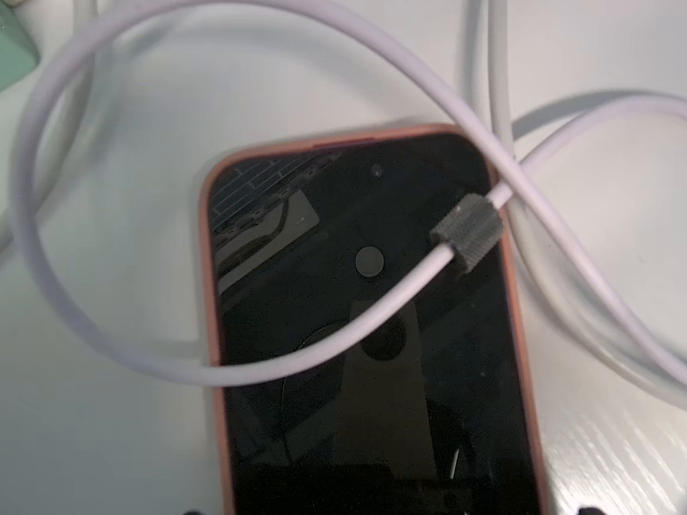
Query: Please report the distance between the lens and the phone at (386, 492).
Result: 92 mm.
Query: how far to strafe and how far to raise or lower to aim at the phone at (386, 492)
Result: 1 mm to the left and 7 mm up.
